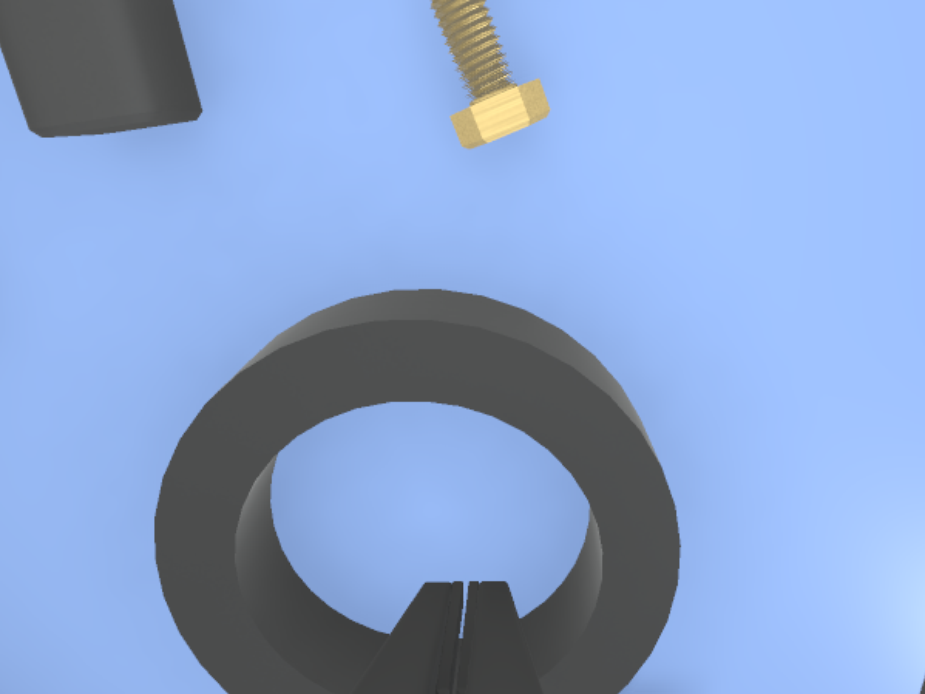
To bring the tool in line with point (101, 398), nudge it left.
Considering the roll of tape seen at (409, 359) and the bolt, the one nearest the gripper tips turns out to be the roll of tape.
The forward distance from the fingertips along the gripper's axis to point (252, 278) is 26 mm.
The distance from the fingertips to point (325, 636) is 52 mm.
For alignment with point (252, 278), the direction of travel is left.
